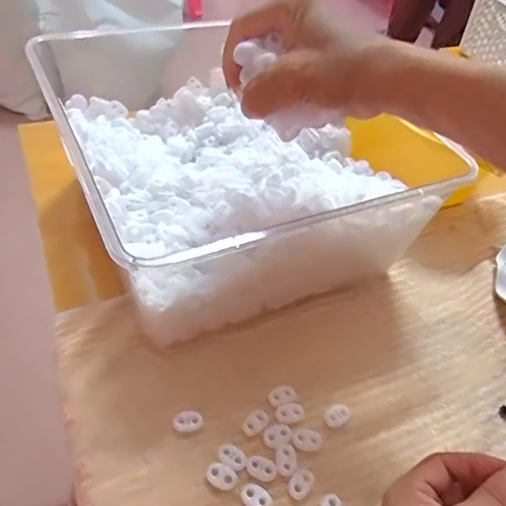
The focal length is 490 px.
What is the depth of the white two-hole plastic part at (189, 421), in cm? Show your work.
Opposite edges: (172, 422), (203, 422)
True size ~ 2.3 cm
Size in pixels = 203 - 172 = 31 px
Depth = focal length * true size / size in pixels = 490 * 2.3 / 31 = 36.4 cm
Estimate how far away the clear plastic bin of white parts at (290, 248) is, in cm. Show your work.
Opposite edges: (113, 263), (456, 145)
True size ~ 33.5 cm
Size in pixels = sqrt((456 - 113)**2 + (263 - 145)**2) = 363 px
Depth = focal length * true size / size in pixels = 490 * 33.5 / 363 = 45.2 cm
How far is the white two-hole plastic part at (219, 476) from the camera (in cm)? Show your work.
Opposite edges: (207, 469), (235, 484)
True size ~ 2.3 cm
Size in pixels = sqrt((235 - 207)**2 + (484 - 469)**2) = 32 px
Depth = focal length * true size / size in pixels = 490 * 2.3 / 32 = 35.2 cm
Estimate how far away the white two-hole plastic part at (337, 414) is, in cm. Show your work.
Opposite edges: (323, 416), (350, 415)
True size ~ 2.1 cm
Size in pixels = sqrt((350 - 323)**2 + (416 - 415)**2) = 27 px
Depth = focal length * true size / size in pixels = 490 * 2.1 / 27 = 38.1 cm
